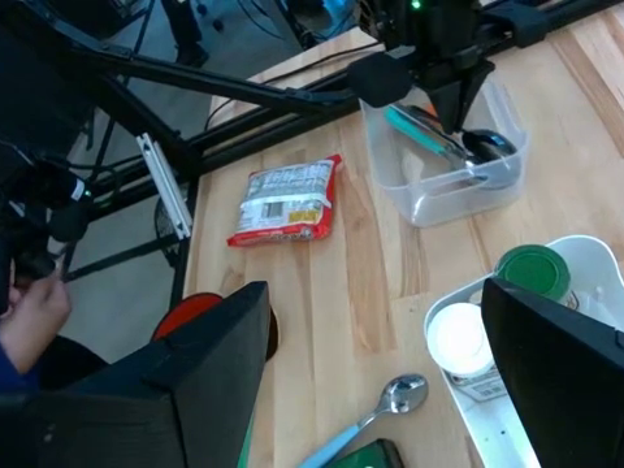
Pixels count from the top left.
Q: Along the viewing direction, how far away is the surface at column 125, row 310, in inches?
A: about 76.9 inches
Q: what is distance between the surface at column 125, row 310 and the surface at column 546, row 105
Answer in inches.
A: about 75.8 inches
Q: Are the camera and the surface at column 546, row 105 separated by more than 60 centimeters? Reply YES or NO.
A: NO
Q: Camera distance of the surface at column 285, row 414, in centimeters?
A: about 41.1 centimeters
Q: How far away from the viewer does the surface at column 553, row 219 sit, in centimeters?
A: about 37.1 centimeters
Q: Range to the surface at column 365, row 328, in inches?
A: about 16.2 inches
